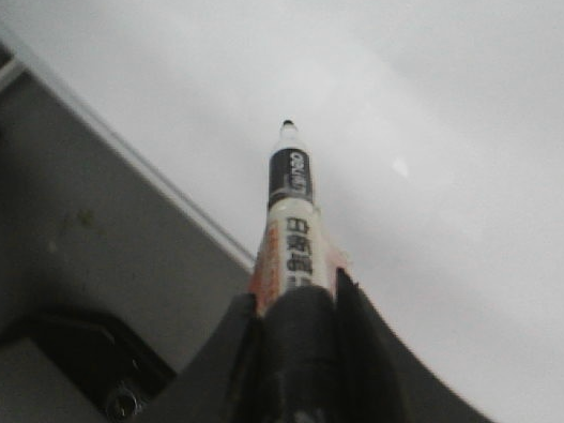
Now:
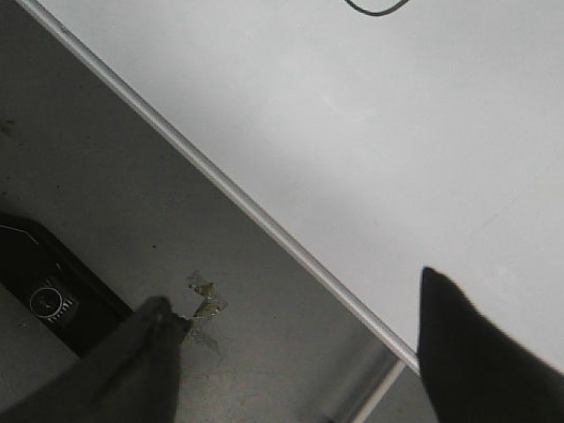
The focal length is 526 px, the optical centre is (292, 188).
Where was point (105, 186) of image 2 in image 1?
[179, 274]
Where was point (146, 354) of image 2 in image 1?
on the gripper
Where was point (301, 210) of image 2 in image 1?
hidden
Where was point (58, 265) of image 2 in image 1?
[133, 360]
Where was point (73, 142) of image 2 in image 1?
[148, 232]
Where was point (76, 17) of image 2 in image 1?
[122, 121]
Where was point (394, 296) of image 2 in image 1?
out of view
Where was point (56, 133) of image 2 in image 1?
[132, 223]
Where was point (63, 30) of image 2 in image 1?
[111, 135]
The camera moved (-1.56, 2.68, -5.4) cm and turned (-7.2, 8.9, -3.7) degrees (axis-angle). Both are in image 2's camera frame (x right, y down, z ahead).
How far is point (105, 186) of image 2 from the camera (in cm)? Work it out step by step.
Match in image 1: (179, 274)
Lens distortion: small
Without the rotation = (179, 274) rotated by (7.2, -8.9, 3.7) degrees = (88, 199)
Shift in x = 88 - 105 = -17 px
Pixels from centre = 88 - 292 = -204 px
Depth = (focal length * move right - pixels from centre * move ahead) / shift = (526 * (-1.56) - (-204) * (-5.4)) / (-17) = (-820.56 - 1101.6) / (-17) = -1922.16 / (-17) = 113.1 cm
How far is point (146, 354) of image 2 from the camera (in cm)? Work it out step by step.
Match in image 1: it moves with the camera, so can't triangulate
Estimated depth ~ 9.2 cm
